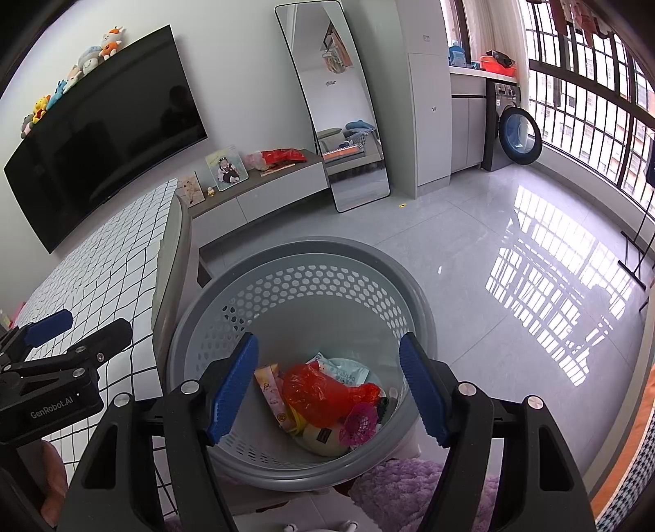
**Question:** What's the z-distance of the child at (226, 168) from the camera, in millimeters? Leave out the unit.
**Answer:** 1301

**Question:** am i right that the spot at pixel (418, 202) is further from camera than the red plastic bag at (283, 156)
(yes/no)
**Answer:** yes

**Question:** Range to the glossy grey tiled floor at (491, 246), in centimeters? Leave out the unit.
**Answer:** 117.3

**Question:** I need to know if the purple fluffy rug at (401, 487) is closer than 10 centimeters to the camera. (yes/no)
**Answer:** no

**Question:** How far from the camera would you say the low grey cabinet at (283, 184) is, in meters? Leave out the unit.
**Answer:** 1.346

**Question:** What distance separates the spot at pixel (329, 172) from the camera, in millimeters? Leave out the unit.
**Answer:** 1452

